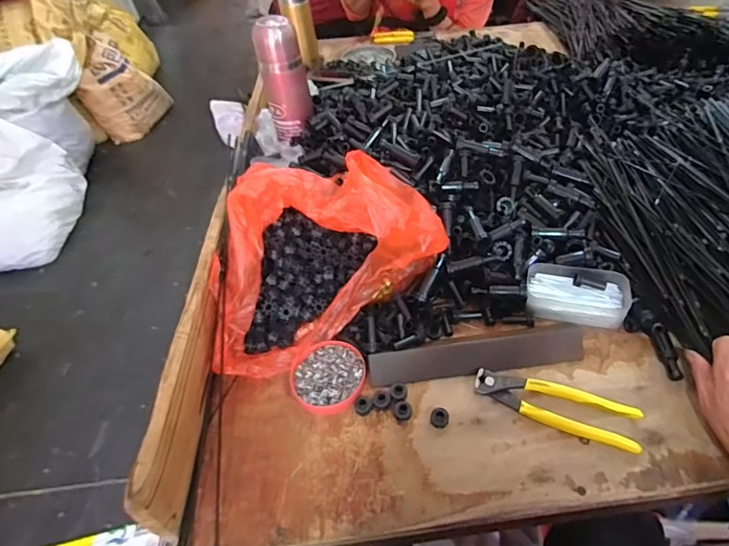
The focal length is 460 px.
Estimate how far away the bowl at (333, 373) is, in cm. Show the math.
Edge pixels: (290, 377), (366, 377)
Physical size across the view ≈ 8.5 cm
Apparent size = 366 - 290 = 76 px
Depth = focal length * physical size / apparent size = 460 * 8.5 / 76 = 51.4 cm
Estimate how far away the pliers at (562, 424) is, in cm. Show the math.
Edge pixels: (474, 388), (640, 444)
Physical size across the view ≈ 18.2 cm
Apparent size = sqrt((640 - 474)^2 + (444 - 388)^2) = 175 px
Depth = focal length * physical size / apparent size = 460 * 18.2 / 175 = 47.8 cm
